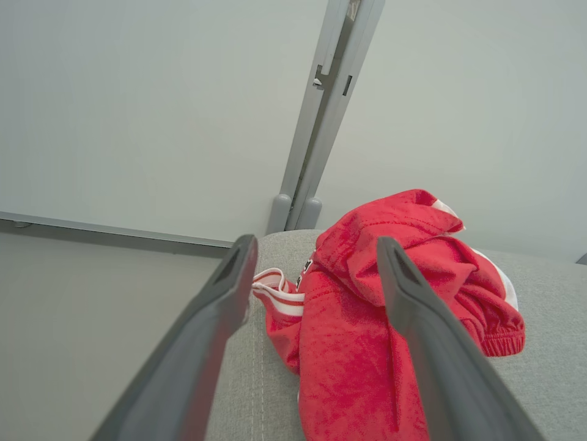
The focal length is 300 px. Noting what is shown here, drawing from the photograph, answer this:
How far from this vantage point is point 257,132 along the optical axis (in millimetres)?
601

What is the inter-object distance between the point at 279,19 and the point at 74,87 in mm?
369

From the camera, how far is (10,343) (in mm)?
514

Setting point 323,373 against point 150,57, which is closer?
point 323,373

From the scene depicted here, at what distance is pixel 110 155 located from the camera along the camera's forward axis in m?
0.605

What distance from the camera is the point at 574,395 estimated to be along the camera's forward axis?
0.253 metres

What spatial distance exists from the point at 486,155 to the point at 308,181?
1.347 feet

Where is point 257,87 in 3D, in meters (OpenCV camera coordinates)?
(-0.062, -0.238, 0.556)

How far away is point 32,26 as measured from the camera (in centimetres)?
47.6

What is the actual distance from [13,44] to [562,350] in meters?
0.885

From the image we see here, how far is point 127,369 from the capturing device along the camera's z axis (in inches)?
20.90

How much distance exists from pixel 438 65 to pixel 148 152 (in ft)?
1.891

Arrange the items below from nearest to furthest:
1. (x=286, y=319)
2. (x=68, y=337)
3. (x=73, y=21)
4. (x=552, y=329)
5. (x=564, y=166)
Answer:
1. (x=286, y=319)
2. (x=552, y=329)
3. (x=73, y=21)
4. (x=68, y=337)
5. (x=564, y=166)

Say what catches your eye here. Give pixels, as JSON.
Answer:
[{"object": "clothing", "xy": [380, 318]}]

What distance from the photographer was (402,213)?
201mm

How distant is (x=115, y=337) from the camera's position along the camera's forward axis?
573mm

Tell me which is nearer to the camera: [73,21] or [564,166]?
[73,21]

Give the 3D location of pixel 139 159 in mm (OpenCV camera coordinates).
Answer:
(-305, -121, 615)
